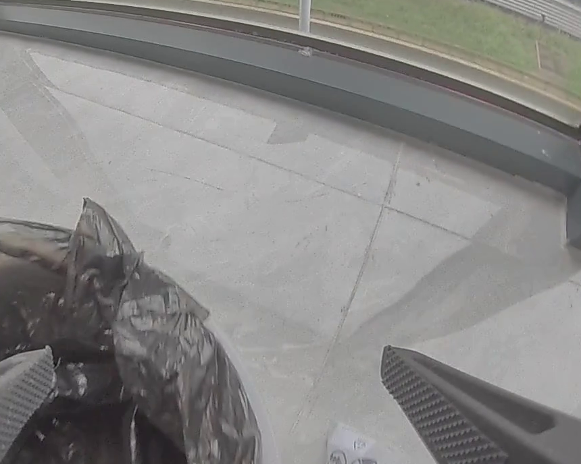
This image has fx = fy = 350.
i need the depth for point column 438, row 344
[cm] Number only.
39.8
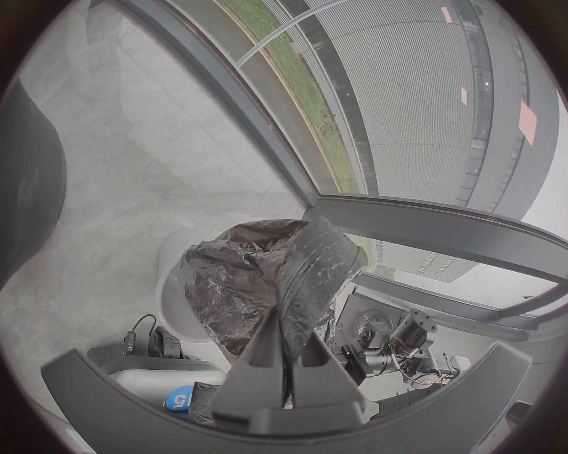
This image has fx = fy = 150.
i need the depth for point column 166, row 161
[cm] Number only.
33.6
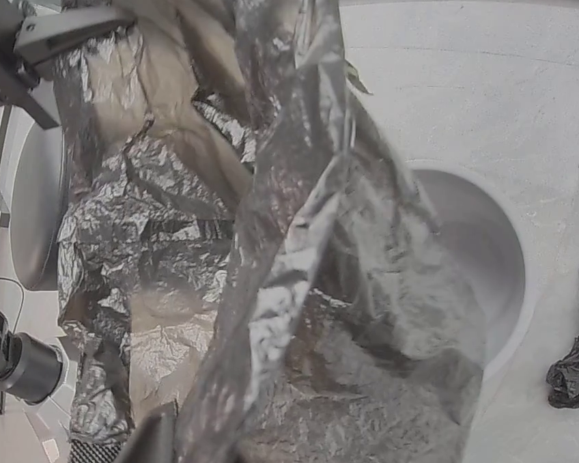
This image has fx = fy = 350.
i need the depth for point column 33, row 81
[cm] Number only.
17.0
